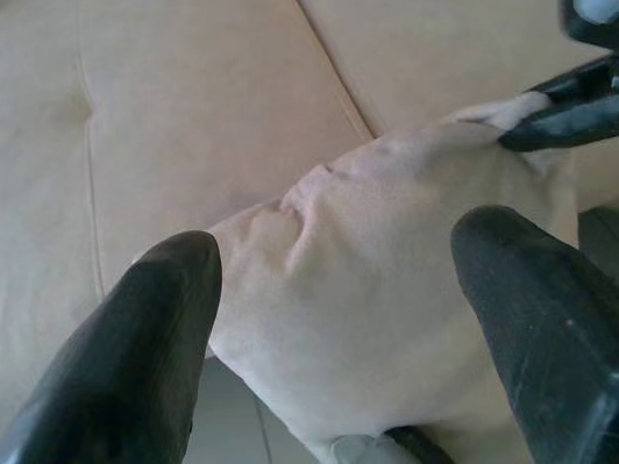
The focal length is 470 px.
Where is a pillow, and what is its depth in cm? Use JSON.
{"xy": [384, 243], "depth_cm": 26.8}
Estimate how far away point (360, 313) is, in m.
0.276
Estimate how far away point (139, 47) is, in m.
0.592
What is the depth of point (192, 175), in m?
0.453
